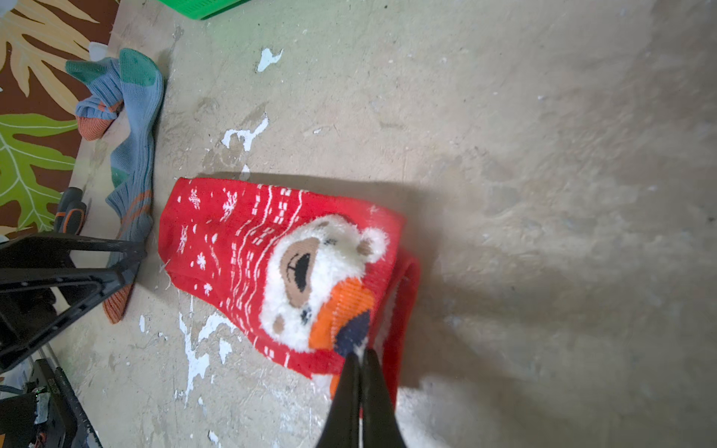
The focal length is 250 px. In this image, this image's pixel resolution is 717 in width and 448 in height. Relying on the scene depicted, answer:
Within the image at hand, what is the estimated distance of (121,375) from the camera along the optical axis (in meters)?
0.262

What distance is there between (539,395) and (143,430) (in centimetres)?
31.3

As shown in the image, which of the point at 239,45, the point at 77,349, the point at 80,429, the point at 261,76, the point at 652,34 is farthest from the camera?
the point at 77,349

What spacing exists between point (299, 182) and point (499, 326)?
0.457 ft

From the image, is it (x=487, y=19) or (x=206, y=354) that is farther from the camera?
(x=206, y=354)

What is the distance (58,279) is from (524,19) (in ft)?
1.065

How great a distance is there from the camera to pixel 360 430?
0.066 meters

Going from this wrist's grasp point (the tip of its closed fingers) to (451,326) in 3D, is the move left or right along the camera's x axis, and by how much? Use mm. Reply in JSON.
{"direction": "right", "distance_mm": 42}

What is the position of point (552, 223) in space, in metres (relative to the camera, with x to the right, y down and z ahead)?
(0.079, 0.000, 0.101)

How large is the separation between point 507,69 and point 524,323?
0.106m

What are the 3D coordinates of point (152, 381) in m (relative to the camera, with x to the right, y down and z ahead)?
(-0.188, 0.136, 0.231)

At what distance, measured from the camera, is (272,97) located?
0.682 ft

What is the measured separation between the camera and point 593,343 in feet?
0.293

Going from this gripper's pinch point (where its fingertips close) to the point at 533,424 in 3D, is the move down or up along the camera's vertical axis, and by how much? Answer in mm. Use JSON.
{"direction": "down", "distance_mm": 20}

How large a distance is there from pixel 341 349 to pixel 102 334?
0.377 meters

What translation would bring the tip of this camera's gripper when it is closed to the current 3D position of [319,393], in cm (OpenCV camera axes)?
(-2.1, 3.9, 4.7)

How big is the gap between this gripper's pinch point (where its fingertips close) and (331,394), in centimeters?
1.8

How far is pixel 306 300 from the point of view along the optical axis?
0.103m

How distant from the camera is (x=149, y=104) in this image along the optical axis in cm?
32.3

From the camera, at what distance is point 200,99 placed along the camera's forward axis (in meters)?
0.272

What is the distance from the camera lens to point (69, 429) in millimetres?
294

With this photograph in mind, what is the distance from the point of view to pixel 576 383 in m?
0.090

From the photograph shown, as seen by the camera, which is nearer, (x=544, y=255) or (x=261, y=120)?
(x=544, y=255)

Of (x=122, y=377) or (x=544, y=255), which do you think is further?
(x=122, y=377)

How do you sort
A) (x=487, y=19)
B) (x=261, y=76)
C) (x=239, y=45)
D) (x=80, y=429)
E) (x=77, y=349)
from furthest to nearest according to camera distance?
(x=77, y=349) > (x=80, y=429) > (x=239, y=45) > (x=261, y=76) > (x=487, y=19)

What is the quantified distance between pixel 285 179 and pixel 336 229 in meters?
0.092

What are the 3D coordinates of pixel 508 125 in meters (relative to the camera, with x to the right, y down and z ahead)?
(0.069, -0.041, 0.115)
